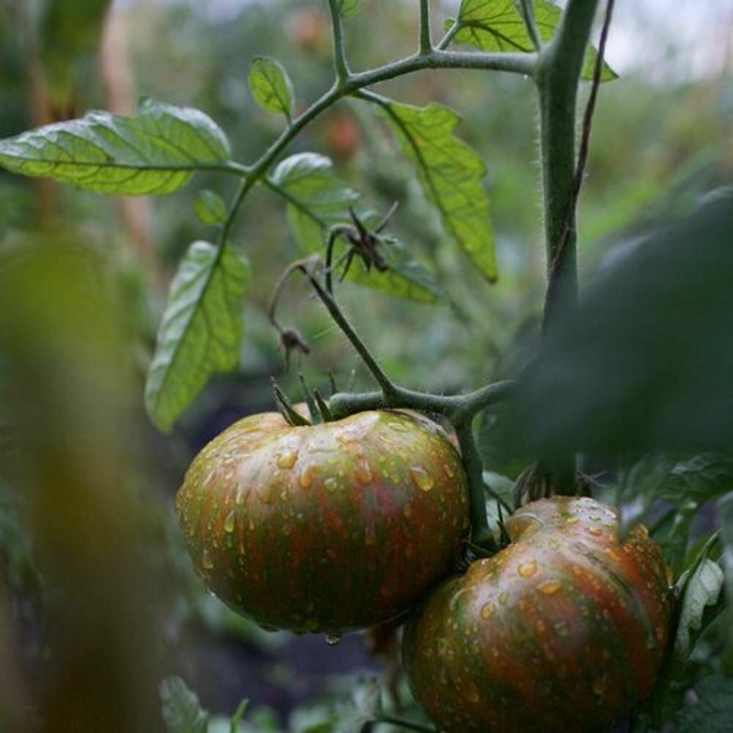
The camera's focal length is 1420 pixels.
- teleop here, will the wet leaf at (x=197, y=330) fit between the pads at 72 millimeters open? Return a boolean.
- True
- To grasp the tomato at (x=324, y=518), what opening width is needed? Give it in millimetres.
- 77 millimeters.
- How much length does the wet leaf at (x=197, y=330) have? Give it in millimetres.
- 69 millimeters.
